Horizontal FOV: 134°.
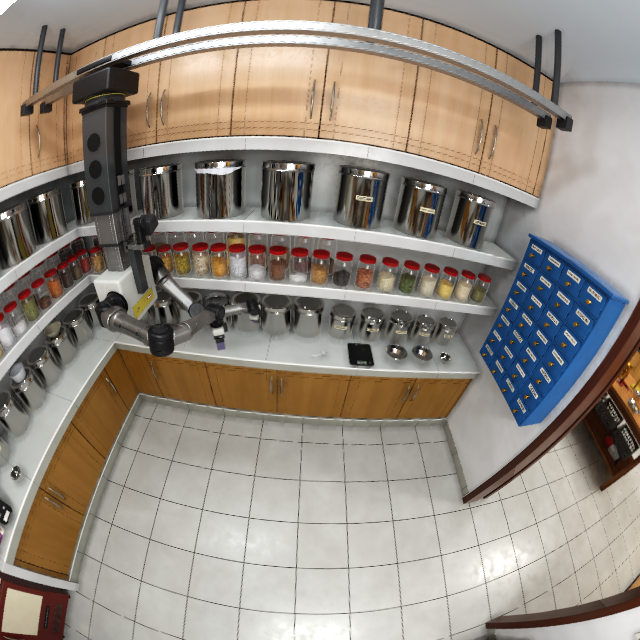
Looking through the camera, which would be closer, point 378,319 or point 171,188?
point 171,188

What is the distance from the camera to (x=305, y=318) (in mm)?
1848

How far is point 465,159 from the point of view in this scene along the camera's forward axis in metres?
1.122

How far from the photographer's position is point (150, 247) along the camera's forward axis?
57.96 inches

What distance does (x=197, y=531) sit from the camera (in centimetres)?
131.3

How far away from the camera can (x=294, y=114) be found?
1035 millimetres

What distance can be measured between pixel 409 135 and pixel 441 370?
1517 mm

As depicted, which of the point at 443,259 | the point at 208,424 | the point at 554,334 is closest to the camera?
the point at 554,334

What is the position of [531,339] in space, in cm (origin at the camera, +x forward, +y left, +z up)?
(111.1, -108.9, -10.0)

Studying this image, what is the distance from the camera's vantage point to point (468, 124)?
1.005 metres

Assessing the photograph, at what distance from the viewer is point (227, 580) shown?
1074 mm

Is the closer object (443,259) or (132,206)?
(132,206)

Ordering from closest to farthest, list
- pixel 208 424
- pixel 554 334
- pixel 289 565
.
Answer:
pixel 554 334 → pixel 289 565 → pixel 208 424

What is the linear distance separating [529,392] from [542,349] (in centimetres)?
23.2

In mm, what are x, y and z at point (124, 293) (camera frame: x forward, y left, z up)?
(1028, 897, 122)

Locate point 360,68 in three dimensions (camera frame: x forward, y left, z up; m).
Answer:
(0.885, -0.190, 1.177)

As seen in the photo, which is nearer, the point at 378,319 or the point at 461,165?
the point at 461,165

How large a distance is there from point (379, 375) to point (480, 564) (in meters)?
1.714

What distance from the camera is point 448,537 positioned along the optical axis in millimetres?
1386

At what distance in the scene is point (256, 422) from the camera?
2.135 meters

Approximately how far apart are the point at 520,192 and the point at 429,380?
143.9 cm

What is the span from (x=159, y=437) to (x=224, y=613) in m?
1.459

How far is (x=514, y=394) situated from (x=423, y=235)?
3.366ft
